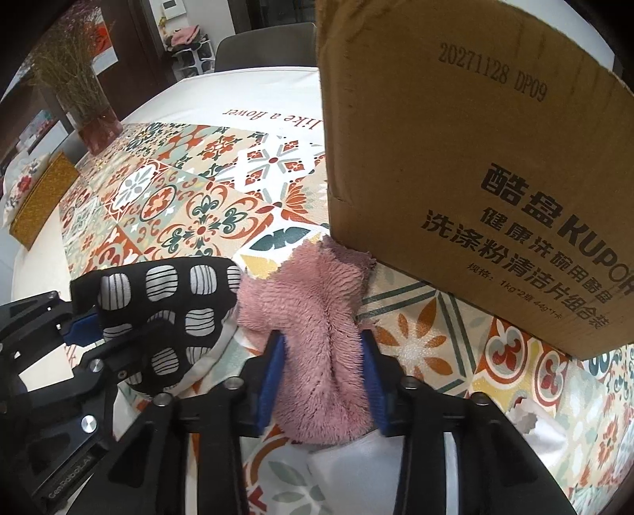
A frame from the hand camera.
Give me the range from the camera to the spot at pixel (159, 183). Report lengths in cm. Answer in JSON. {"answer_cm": 23.1}
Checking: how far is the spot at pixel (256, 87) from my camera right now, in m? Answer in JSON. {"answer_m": 0.351}
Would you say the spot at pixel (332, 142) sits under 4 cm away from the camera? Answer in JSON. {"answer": false}
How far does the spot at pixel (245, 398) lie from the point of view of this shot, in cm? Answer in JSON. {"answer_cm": 7.2}
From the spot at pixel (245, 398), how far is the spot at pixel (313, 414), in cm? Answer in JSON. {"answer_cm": 4.0}
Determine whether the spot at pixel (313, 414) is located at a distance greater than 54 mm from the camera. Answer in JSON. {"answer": true}
